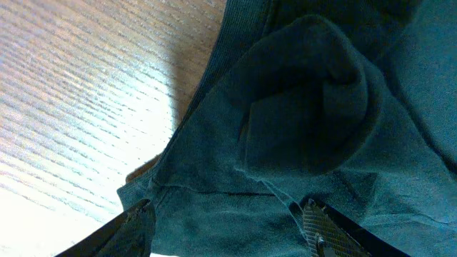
required lateral move for the cloth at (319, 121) ... Right
Own-frame vertical end effector shift toward the cloth ... Up
